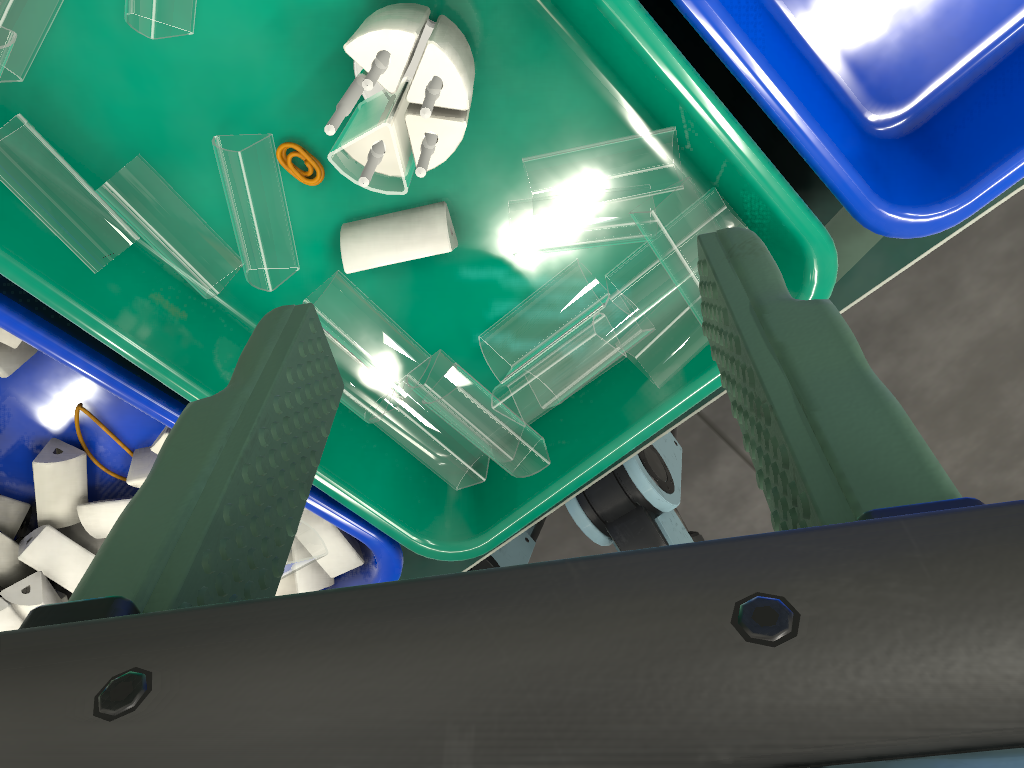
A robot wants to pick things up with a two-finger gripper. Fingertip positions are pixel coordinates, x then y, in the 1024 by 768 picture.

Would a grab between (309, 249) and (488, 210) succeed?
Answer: Yes

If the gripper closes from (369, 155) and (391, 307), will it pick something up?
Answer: No

